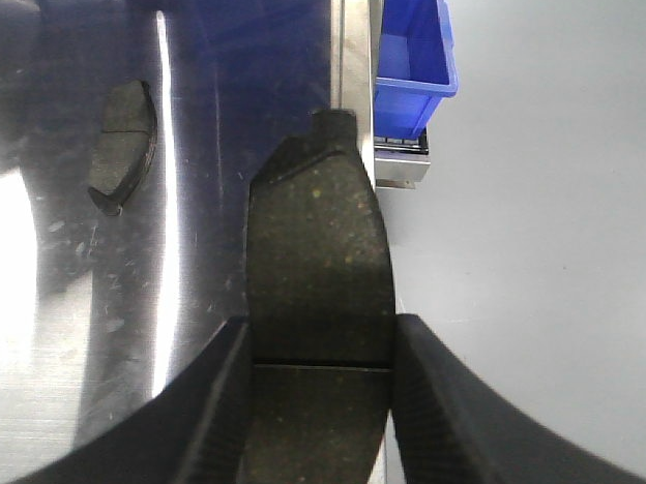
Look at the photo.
For the spot at pixel (374, 440) and the spot at pixel (420, 190), whose distance to the camera is larger?

The spot at pixel (420, 190).

Which of these two is further from the camera: the spot at pixel (597, 266), the spot at pixel (514, 465)?

The spot at pixel (597, 266).

please estimate depth for the spot at pixel (627, 40)
Report lengths in m.

Approx. 1.427 m.

What's the range from the camera to the spot at pixel (129, 375)? Report lengths in m.

Approx. 0.298 m.

what is distance of the spot at pixel (47, 70) to the camera
Report lengths in m.

Approx. 0.405 m.

Between the spot at pixel (514, 465) and the spot at pixel (47, 70), how far is it? Report lengths in m.

Approx. 0.449 m.

